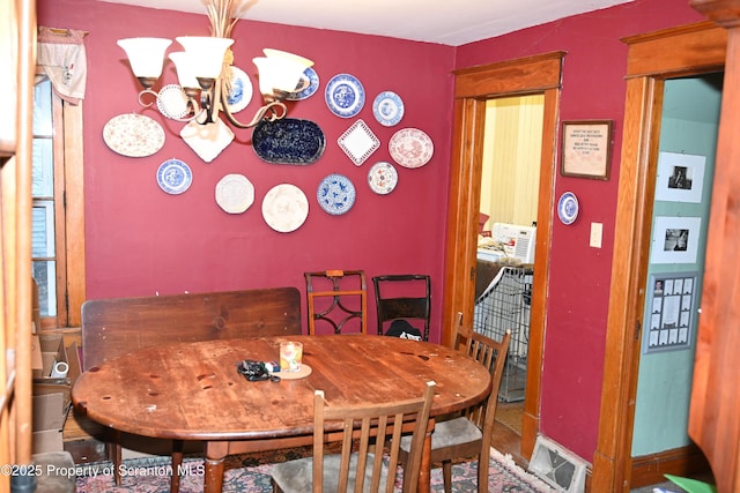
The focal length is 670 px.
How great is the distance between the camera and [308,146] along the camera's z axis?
4.14m

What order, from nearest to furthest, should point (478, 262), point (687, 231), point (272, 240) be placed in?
point (687, 231) < point (272, 240) < point (478, 262)

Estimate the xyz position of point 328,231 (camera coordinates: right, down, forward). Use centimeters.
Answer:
(-26, -10, 429)

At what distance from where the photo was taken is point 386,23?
3902 mm

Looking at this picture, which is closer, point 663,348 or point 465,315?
point 663,348

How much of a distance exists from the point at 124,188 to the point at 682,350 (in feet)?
10.4

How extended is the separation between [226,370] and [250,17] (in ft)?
7.06

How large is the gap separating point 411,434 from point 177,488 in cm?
114

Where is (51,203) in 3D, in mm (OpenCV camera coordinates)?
(-1736, -233, 3650)

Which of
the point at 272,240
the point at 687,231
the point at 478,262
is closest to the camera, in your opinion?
the point at 687,231

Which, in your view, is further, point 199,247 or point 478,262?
point 478,262

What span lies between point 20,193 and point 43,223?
293 cm

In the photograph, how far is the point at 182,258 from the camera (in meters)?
3.94

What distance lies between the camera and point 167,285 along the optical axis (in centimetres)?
392

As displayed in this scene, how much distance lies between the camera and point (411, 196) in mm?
4504

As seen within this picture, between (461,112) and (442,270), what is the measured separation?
1.08 metres

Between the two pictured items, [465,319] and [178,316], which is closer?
[178,316]

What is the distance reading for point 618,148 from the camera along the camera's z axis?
3217 mm

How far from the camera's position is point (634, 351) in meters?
3.23

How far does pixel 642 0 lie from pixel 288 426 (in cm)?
245

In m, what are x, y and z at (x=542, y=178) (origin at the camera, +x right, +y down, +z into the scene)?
(0.95, -0.38, 3.69)

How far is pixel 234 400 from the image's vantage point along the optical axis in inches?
93.4

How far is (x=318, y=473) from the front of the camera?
2053mm
